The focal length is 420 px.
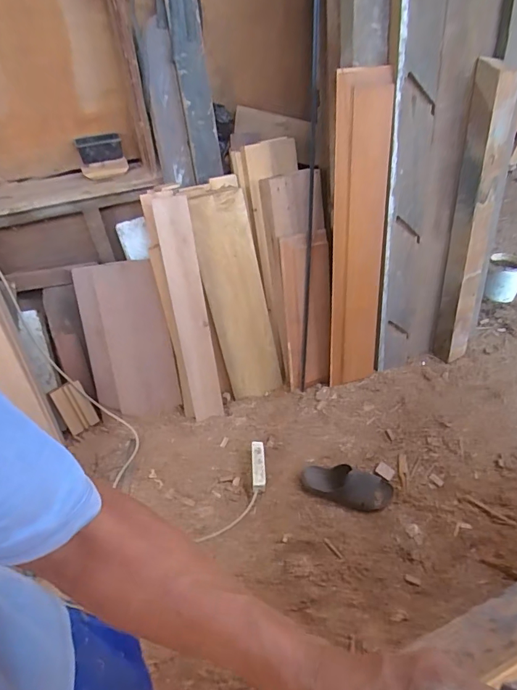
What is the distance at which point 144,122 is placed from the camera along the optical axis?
1267 mm

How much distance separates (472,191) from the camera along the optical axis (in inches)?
56.94

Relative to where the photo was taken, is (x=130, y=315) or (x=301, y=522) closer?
(x=301, y=522)

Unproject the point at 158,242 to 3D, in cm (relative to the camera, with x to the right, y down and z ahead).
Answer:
(-30.9, -31.5, 131.0)

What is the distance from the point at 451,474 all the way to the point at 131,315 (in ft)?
3.941

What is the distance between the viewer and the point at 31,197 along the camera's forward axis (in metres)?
1.302

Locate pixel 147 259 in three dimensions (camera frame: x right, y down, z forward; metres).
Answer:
(-0.365, -0.282, 1.400)

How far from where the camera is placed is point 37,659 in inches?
17.24

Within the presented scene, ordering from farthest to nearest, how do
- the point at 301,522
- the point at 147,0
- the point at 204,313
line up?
the point at 204,313 > the point at 301,522 > the point at 147,0

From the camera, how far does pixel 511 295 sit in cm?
205.0

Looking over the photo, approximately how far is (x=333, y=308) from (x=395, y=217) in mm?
372

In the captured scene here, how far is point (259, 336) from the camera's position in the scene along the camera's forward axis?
62.68 inches

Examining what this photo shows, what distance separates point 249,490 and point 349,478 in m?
0.312

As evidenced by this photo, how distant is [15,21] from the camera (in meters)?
1.060

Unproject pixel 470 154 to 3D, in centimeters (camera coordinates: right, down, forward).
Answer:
(70.9, -63.7, 142.2)

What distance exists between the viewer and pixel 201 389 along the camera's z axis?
1.544 metres

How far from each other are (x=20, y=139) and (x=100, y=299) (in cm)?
51.7

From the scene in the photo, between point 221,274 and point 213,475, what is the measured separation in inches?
26.39

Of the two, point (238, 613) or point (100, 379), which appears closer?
point (238, 613)

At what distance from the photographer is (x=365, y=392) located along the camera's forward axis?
1.635m

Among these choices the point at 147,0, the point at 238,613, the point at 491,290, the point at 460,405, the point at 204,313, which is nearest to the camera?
the point at 238,613

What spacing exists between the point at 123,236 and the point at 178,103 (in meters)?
0.460

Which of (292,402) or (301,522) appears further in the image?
(292,402)
